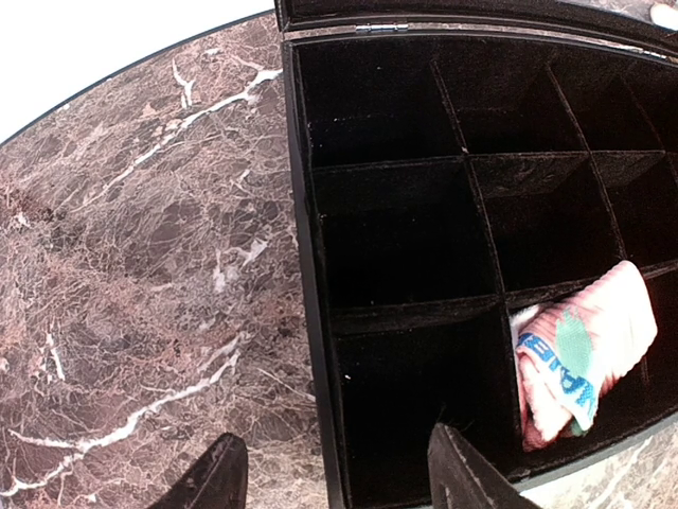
> How far must the arm move sideways so the gripper is aligned with the black box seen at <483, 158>?
Just about 7.9 centimetres right.
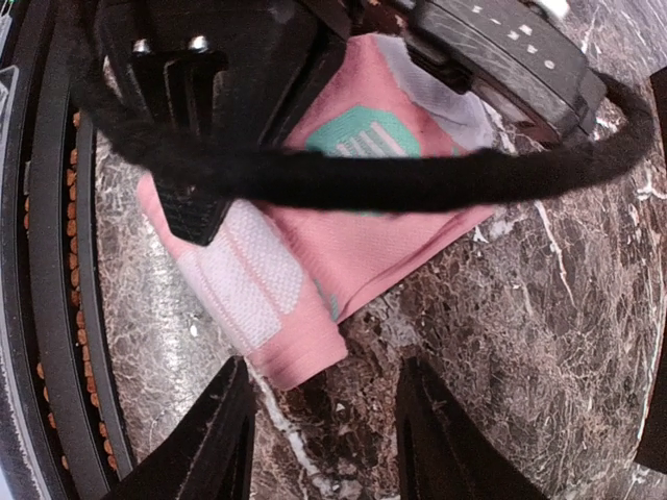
> How far must the arm move sideways so the gripper is aligned with the pink fabric seen at <350, 255>?
Just about 0.9 centimetres right.
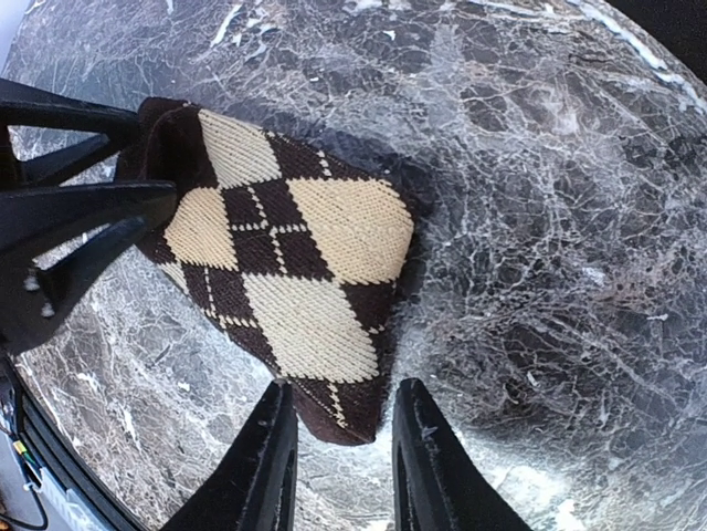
> How far must the arm move sideways so the gripper is aligned with the brown argyle sock seen at <285, 242>?
Just about 2.1 centimetres left.
